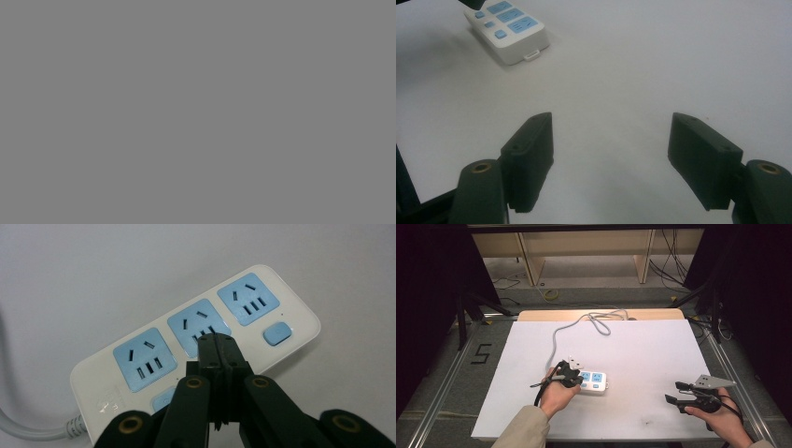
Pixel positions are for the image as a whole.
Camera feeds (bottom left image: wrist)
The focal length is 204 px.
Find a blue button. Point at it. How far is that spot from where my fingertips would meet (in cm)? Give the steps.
Where the fingertips would meet: at (215, 349), depth ≈ 11.4 cm
Blue button: at (277, 333), depth ≈ 13.6 cm
Ahead = object depth − fingertip depth = 13.6 − 11.4 = 2.2 cm
Right of the fingertips ≈ 4.4 cm
Down from the fingertips ≈ -0.9 cm
Straight-line distance = √(ahead² + right² + down²) = √(2.2² + 4.4² + (-0.9)²) = 5.0 cm
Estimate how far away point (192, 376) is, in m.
0.075
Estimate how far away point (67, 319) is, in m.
0.182
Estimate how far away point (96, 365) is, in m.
0.135
